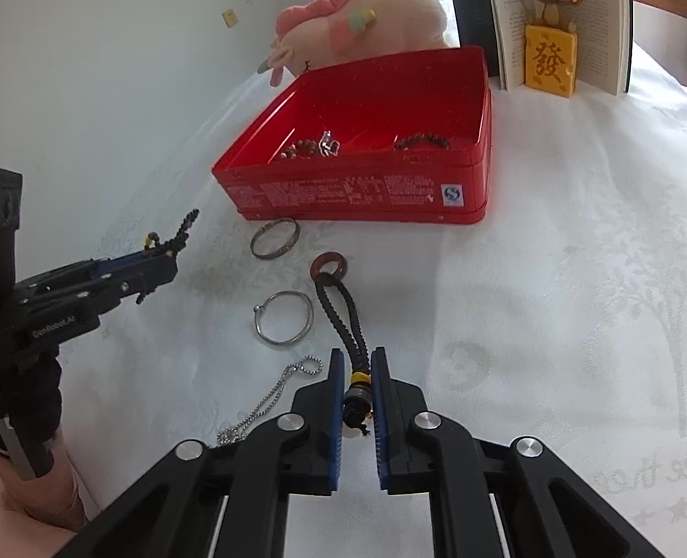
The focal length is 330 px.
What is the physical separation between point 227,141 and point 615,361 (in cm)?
57.4

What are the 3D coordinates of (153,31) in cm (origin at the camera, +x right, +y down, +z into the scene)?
(-77.0, -97.4, 87.4)

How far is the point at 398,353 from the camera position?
0.20m

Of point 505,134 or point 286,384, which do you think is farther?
point 505,134

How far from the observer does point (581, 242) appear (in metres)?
0.19

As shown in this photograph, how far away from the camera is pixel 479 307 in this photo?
0.634 feet

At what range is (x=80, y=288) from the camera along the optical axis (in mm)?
139

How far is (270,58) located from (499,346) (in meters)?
0.49

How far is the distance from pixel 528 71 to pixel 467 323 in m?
0.35

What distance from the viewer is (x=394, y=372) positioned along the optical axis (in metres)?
0.19

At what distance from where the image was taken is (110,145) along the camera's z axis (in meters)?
0.90

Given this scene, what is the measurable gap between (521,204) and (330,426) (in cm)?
22.5

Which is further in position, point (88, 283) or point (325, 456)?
point (88, 283)

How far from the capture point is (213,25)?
110.1 centimetres

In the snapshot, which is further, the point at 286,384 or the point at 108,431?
the point at 108,431

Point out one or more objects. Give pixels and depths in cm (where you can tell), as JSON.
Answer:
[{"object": "black braided cord", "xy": [341, 315]}, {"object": "brown bangle", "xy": [275, 238]}, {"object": "ball chain", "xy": [270, 404]}, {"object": "open book", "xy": [603, 22]}, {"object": "silver hoop", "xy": [283, 318]}, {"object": "mouse figurine", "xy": [550, 46], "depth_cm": 26.2}]

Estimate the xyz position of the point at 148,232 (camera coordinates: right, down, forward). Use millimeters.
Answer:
(-285, -65, 420)

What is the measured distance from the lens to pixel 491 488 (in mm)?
60
